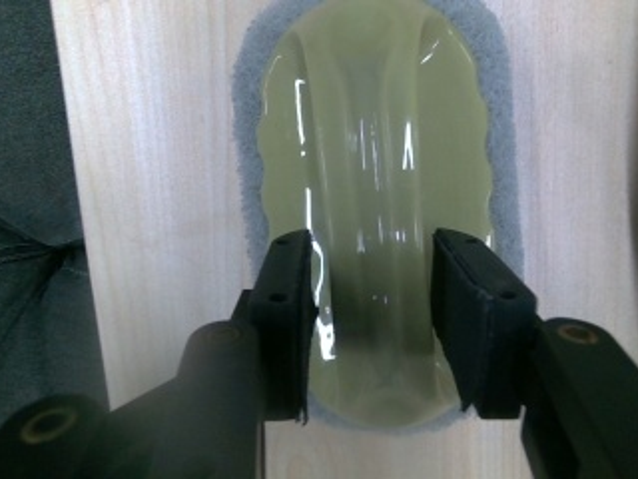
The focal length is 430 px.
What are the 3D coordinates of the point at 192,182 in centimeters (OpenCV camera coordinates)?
(-4.5, -2.0, 15.5)

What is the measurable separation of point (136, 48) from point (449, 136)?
0.11m

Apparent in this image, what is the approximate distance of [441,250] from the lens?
93 millimetres

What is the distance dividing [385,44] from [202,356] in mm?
77

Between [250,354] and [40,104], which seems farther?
[40,104]

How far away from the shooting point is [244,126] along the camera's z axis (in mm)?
149

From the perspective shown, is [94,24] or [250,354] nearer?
[250,354]

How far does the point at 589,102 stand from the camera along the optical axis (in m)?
0.13

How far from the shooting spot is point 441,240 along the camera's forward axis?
3.82 inches

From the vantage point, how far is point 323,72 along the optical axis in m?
0.10

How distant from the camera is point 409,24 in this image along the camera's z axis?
98 millimetres

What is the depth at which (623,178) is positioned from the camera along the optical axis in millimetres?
133

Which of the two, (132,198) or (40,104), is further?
(40,104)

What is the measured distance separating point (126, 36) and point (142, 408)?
0.14 meters

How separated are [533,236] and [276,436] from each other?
0.388 ft

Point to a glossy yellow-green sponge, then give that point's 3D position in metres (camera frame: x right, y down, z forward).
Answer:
(381, 150), at (0.015, -0.021, 0.101)

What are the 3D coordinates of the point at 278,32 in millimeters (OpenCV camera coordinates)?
(-12, -63, 133)

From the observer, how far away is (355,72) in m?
0.10
